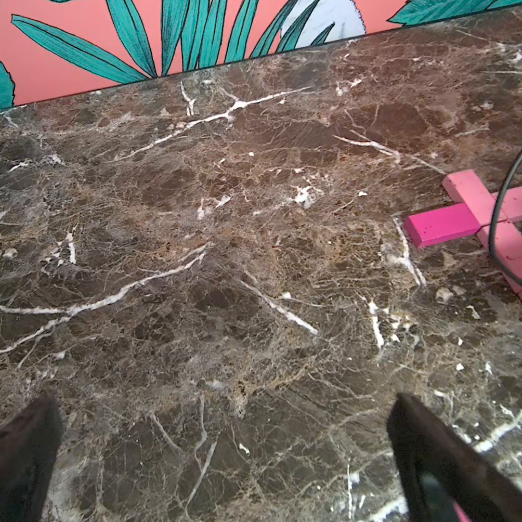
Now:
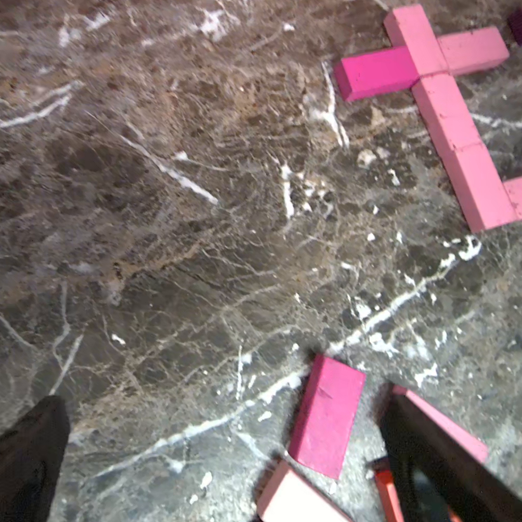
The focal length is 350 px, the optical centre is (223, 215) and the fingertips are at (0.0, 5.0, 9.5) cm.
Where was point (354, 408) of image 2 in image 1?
out of view
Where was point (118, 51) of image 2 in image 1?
[237, 220]
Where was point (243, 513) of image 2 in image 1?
out of view
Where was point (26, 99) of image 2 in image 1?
[176, 256]
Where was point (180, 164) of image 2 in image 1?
[286, 302]
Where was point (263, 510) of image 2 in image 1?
out of view
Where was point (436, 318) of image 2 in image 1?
out of view
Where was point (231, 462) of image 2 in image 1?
out of view
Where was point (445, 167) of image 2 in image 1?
out of view
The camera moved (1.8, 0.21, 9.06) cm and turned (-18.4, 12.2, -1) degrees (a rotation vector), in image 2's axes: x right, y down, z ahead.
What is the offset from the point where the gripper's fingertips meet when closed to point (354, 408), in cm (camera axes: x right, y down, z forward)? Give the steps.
In image 1: out of view, so can't triangulate
Depth ≈ 21.7 cm
Right of the camera ≈ 8.2 cm
Down from the camera ≈ 11.3 cm
From the fingertips = (right, down, depth) - fingertips = (8.2, 11.3, 21.7) - (0.0, 5.0, 9.5) = (8.2, 6.3, 12.2) cm
Between the fingers? no
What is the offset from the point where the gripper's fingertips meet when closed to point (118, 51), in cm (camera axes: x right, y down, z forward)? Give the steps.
In image 1: (237, 220)
Lens distortion: small, but non-square pixels can throw off triangulation
Depth ≈ 27.3 cm
Right of the camera ≈ -8.1 cm
Down from the camera ≈ -12.0 cm
From the fingertips = (right, down, depth) - fingertips = (-8.1, -12.0, 27.3) - (0.0, 5.0, 9.5) = (-8.1, -17.0, 17.8) cm
Between the fingers? no
